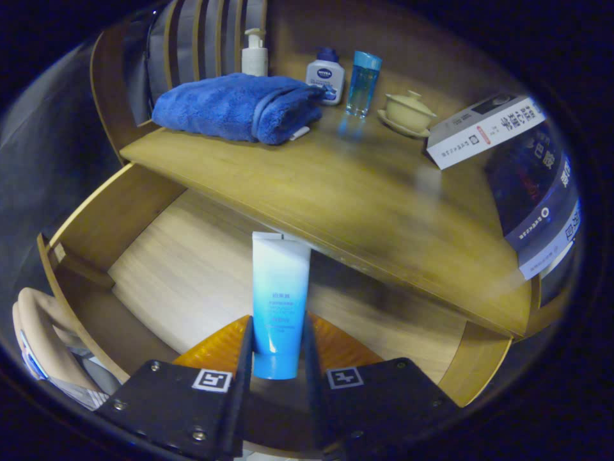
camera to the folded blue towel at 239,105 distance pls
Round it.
approx. 0.14 metres
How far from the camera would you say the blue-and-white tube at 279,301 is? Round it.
approx. 0.12 metres
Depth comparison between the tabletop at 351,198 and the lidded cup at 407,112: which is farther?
the lidded cup
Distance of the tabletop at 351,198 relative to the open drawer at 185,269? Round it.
approx. 0.20 metres
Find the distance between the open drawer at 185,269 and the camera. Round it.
approx. 0.21 metres
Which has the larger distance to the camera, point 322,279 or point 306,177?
point 322,279
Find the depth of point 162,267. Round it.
approx. 0.20 metres
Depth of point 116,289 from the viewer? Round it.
approx. 0.17 metres
